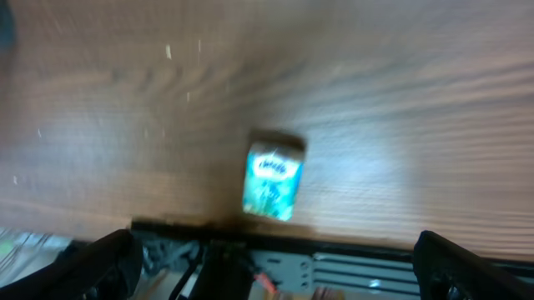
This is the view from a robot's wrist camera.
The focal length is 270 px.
Query: gripper aperture needed for the small teal packet near (275, 162) in cm? Just the number.
Result: 5.1
Query: At what distance from the camera does the small teal packet near (275, 162) appear in cm? Just the number.
Result: 24.4
